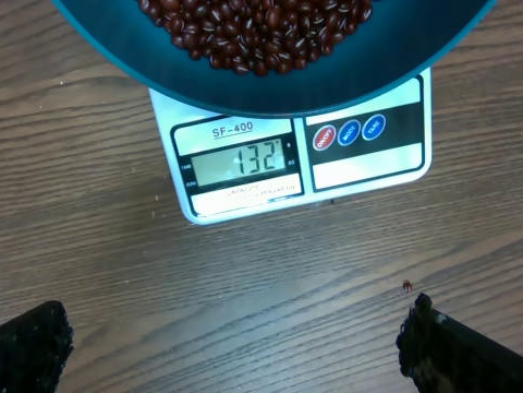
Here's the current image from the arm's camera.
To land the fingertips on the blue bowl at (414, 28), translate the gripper 6.8 cm to the right, 7.1 cm up and 8.3 cm forward.
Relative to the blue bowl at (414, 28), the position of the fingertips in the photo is lower.
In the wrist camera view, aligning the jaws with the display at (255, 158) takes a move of 0.7 cm to the right and 0.2 cm up.
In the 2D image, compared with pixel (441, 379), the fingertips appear higher.
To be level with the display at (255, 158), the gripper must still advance 12.3 cm.
